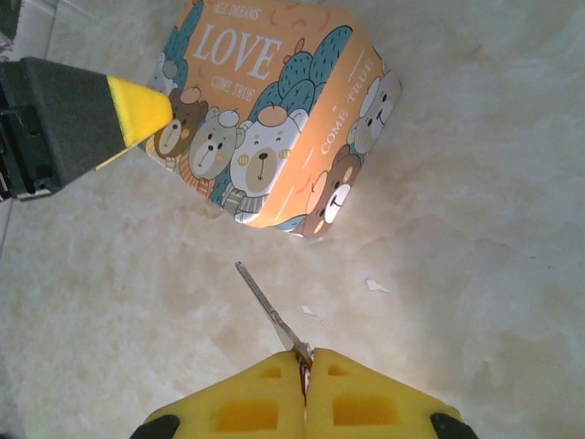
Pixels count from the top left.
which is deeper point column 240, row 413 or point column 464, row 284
point column 464, row 284

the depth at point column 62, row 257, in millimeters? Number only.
504

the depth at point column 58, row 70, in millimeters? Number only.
181

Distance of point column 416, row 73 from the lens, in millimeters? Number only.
254

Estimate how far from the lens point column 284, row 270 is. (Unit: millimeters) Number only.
285

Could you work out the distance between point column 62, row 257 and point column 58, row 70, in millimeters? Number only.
392

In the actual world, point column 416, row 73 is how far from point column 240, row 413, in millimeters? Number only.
243

